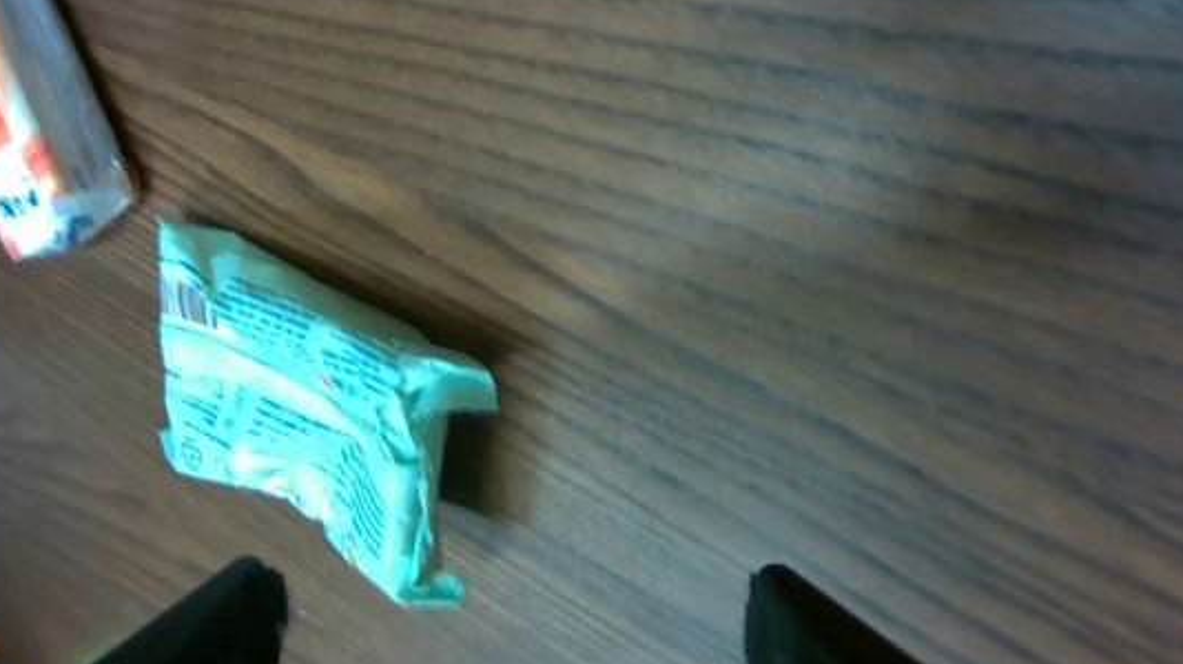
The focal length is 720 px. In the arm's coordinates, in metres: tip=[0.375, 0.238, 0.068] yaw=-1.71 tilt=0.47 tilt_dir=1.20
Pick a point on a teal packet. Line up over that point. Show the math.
Teal packet: at (278, 335)
Where the gripper would land: (682, 396)
Gap right in the picture ≈ -0.090 m
Gap up in the picture ≈ 0.010 m
Picture right, in the arm's axes = (cos(yaw), sin(yaw)) = (cos(-1.71), sin(-1.71)) = (-0.139, -0.990)
Picture up, in the arm's axes = (-sin(yaw), cos(yaw)) = (0.990, -0.139)
Move = gap right × picture right + gap up × picture up = -0.090 × (-0.139, -0.990) + 0.010 × (0.990, -0.139) = (0.022, 0.088) m
New position = tip + move = (0.375, 0.238) + (0.022, 0.088) = (0.397, 0.326) m
Length of the move = √(0.022² + 0.088²) = 0.091 m
Lined up before moving (within 0.02 m)? 0.091 ≥ 0.02, so no
